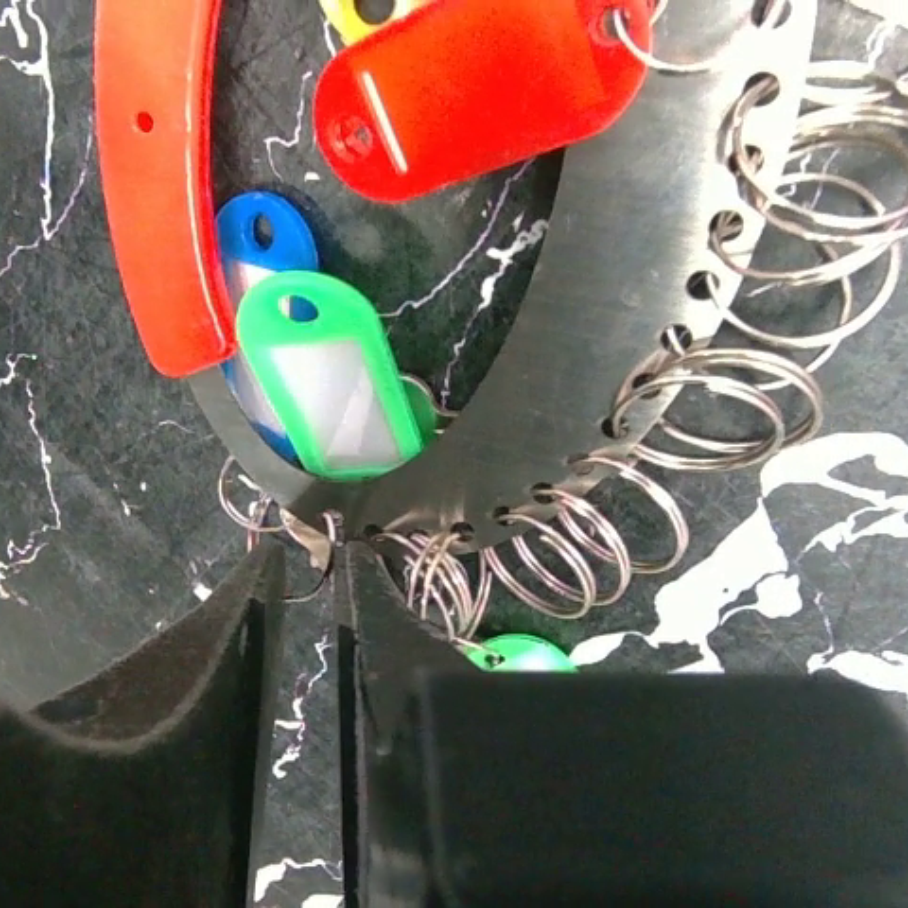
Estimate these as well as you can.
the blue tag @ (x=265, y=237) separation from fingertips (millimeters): 57
